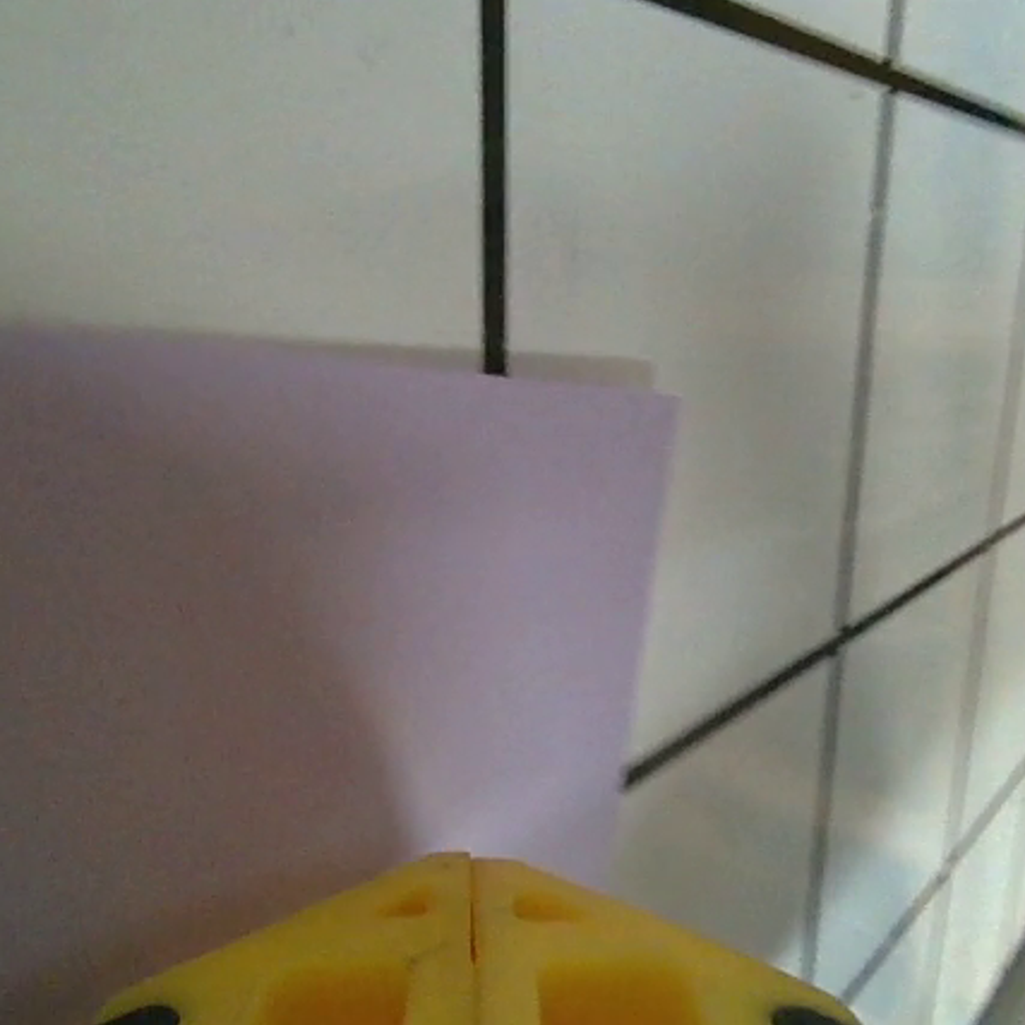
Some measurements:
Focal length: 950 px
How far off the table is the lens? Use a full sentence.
The lens's height over the table is 6.8 centimetres.
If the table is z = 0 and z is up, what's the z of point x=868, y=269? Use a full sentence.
Relative to the table, the height of point x=868, y=269 is 0.0 centimetres.
